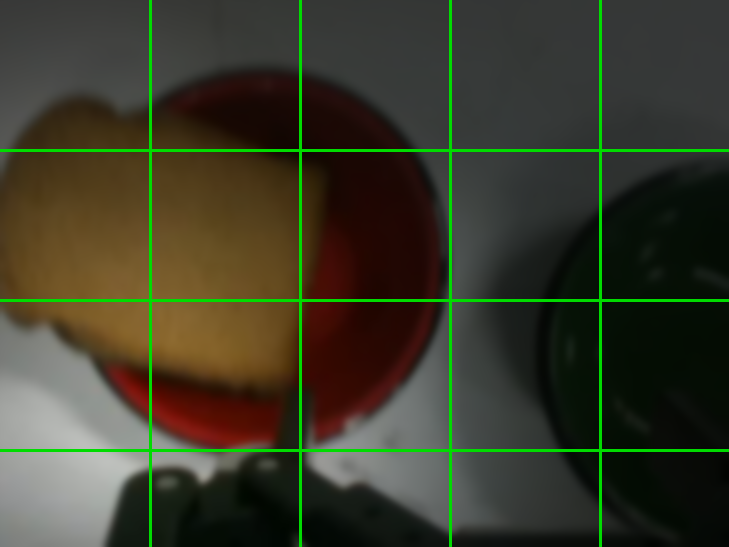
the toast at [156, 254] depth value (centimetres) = 28.7
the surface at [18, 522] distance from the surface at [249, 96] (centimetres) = 22.5
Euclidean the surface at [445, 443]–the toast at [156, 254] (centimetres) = 15.7
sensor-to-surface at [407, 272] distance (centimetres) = 31.9
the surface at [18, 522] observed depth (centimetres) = 35.3
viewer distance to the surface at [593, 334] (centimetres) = 34.3
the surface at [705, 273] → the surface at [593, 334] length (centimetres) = 5.7
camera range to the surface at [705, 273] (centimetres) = 34.5
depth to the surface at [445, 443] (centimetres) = 34.9
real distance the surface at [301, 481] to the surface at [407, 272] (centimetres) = 20.2
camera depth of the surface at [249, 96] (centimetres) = 30.4
